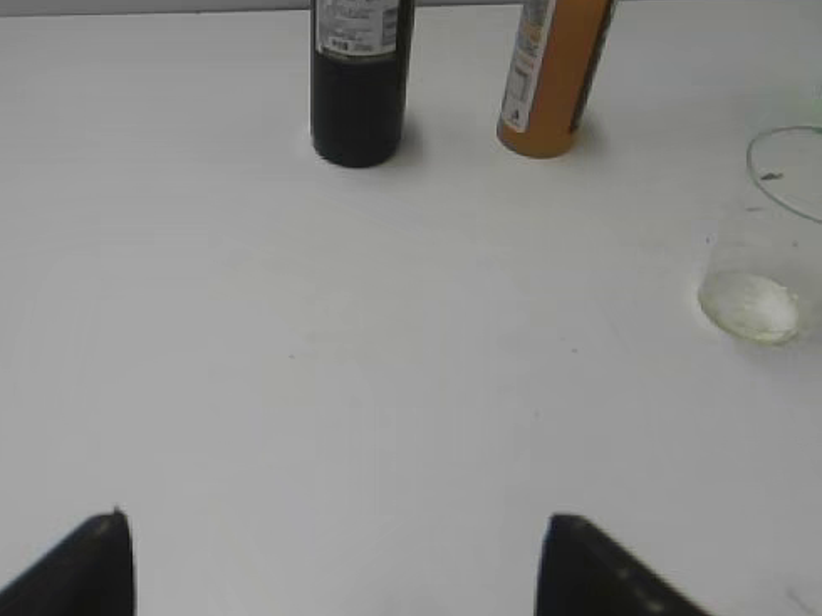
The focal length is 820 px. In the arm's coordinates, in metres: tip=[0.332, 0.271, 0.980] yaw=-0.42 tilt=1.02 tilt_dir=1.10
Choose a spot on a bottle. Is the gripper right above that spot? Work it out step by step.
Bottle: at (567, 15)
Where the gripper would land: below the image
Offset right in the image ≈ 0.141 m
Offset up in the image ≈ 0.381 m
Image right, in the arm's axes = (cos(yaw), sin(yaw)) = (cos(-0.42), sin(-0.42)) = (0.913, -0.408)
Image up, in the arm's axes = (-sin(yaw), cos(yaw)) = (0.408, 0.913)
Move = offset right · image right + offset up · image up = 0.141 · (0.913, -0.408) + 0.381 · (0.408, 0.913) = (0.284, 0.290) m
Goal = tip + move = (0.332, 0.271) + (0.284, 0.290) = (0.616, 0.561) m
Length of the move = √(0.284² + 0.290²) = 0.406 m
Lined up (within 0.02 m)? 0.406 ≥ 0.02, so no
